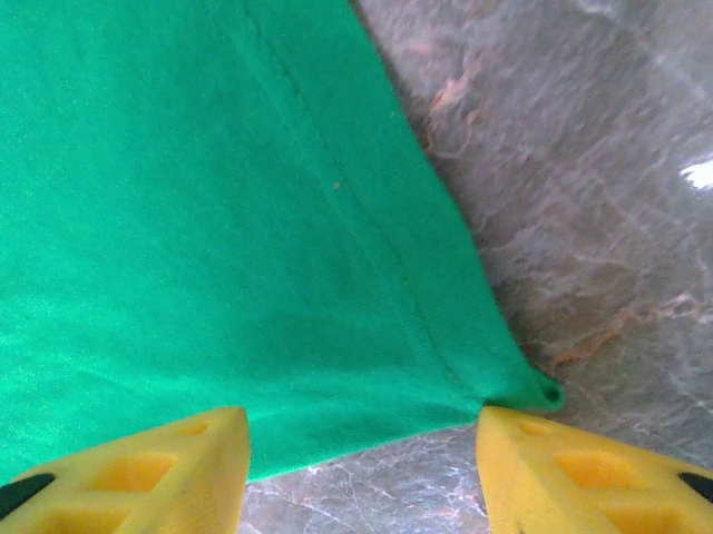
(1) the depth at the green cloth at pixel [234, 230]? I need it in cm. A rough figure will do.
Solution: 9 cm
(2) Align with the green cloth at pixel [234, 230]: left or right?
Solution: Left
(3) how far up or down should you move the gripper, in its own frame, to line up on the green cloth at pixel [234, 230]? I need it in cm. A rough figure will do.
Solution: 4 cm up
